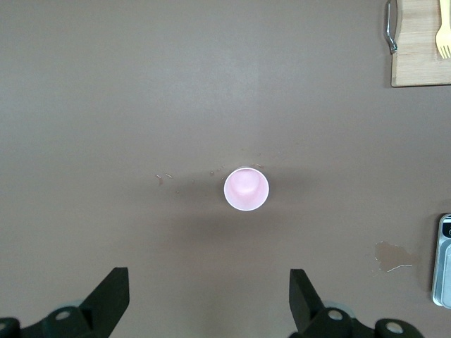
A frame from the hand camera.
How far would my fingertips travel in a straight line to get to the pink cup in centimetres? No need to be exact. approx. 37 centimeters
